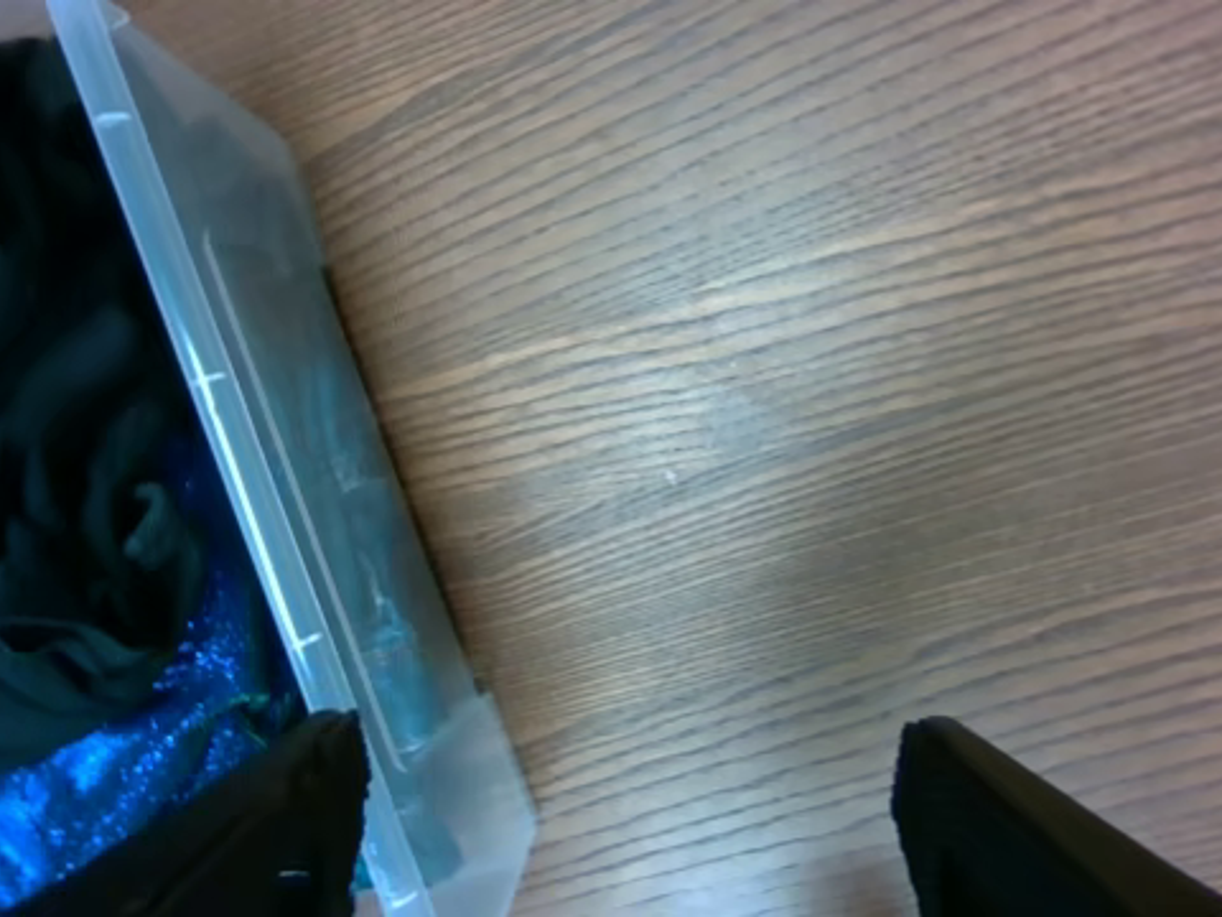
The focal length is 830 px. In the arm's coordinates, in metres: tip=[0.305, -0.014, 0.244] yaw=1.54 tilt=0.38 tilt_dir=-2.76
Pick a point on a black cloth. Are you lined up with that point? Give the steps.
Black cloth: pixel (11, 551)
Going straight down, the gripper lands at: (727, 488)
Gap right in the picture ≈ -0.197 m
Gap up in the picture ≈ -0.006 m
Picture right, in the arm's axes = (cos(yaw), sin(yaw)) = (cos(1.54), sin(1.54)) = (0.031, 1.000)
Picture up, in the arm's axes = (-sin(yaw), cos(yaw)) = (-1.000, 0.031)
Move = gap right × picture right + gap up × picture up = -0.197 × (0.031, 1.000) + (-0.006) × (-1.000, 0.031) = (0.000, -0.197) m
New position = tip + move = (0.305, -0.014) + (0.000, -0.197) = (0.305, -0.211) m
Distance to move = √(0.000² + (-0.197)²) = 0.197 m
Lined up (within 0.02 m)? 0.197 ≥ 0.02, so no
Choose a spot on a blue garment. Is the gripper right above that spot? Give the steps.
Blue garment: pixel (11, 829)
Going straight down, the gripper lands at: (727, 488)
Gap right in the picture ≈ -0.224 m
Gap up in the picture ≈ -0.103 m
Picture right, in the arm's axes = (cos(yaw), sin(yaw)) = (cos(1.54), sin(1.54)) = (0.031, 1.000)
Picture up, in the arm's axes = (-sin(yaw), cos(yaw)) = (-1.000, 0.031)
Move = gap right × picture right + gap up × picture up = -0.224 × (0.031, 1.000) + (-0.103) × (-1.000, 0.031) = (0.096, -0.227) m
New position = tip + move = (0.305, -0.014) + (0.096, -0.227) = (0.401, -0.241) m
Distance to move = √(0.096² + (-0.227)²) = 0.246 m
Lined up (within 0.02 m)? 0.246 ≥ 0.02, so no
